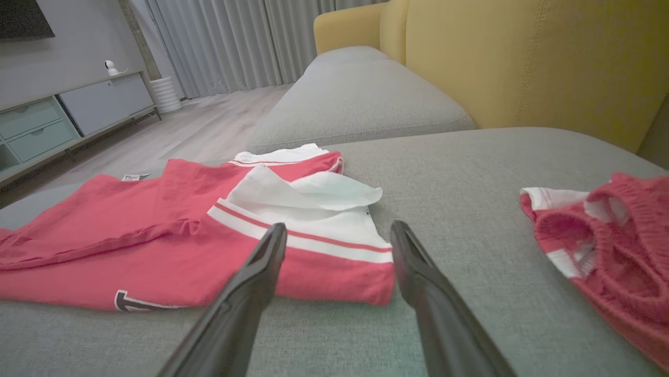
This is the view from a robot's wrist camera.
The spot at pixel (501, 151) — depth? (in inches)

12.4 in

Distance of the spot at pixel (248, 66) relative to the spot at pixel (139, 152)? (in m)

2.066 m

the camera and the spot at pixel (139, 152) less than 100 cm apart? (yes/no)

no

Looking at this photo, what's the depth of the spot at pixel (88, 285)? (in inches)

8.1 in

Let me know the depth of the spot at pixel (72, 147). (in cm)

208.3 cm

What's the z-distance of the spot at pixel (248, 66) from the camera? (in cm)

331.1 cm

